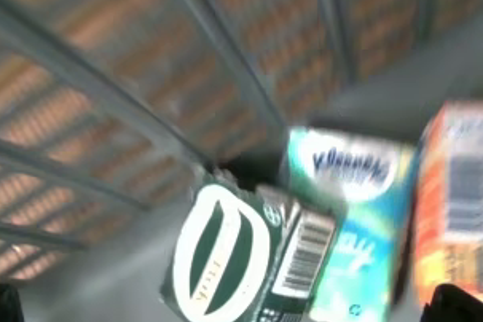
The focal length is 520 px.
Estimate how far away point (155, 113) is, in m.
0.169
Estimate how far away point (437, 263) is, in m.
0.174
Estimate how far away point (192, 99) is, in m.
0.171
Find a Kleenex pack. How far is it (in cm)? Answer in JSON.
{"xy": [351, 172], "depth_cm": 20.2}
